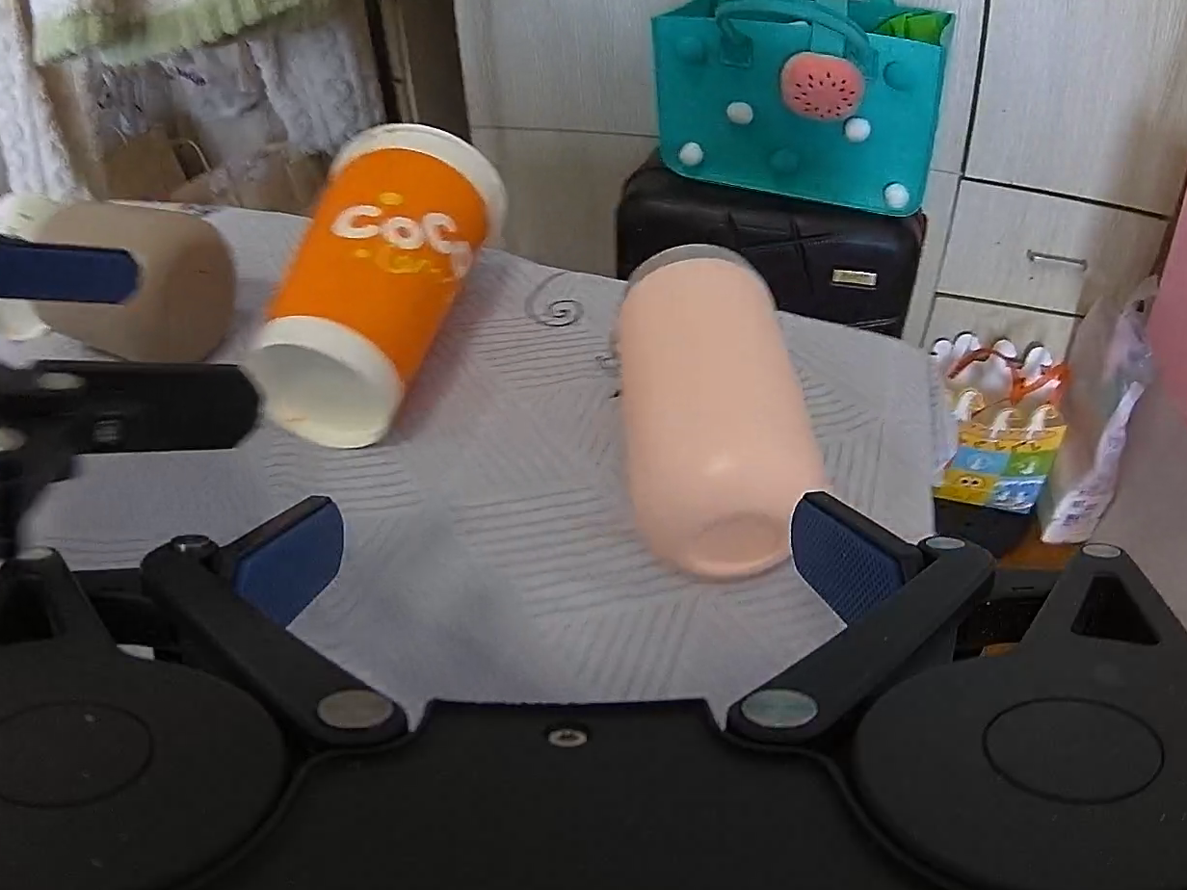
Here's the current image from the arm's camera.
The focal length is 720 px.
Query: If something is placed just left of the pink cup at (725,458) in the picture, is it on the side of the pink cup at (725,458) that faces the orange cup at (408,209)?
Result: Yes
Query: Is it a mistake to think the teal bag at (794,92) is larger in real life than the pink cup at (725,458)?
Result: No
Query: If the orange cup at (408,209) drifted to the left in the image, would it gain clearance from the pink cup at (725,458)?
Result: Yes
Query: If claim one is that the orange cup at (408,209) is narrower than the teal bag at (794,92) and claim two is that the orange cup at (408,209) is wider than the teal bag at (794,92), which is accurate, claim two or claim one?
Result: Claim one
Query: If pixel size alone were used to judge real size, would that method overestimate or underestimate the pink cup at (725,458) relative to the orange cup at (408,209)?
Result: Overestimate
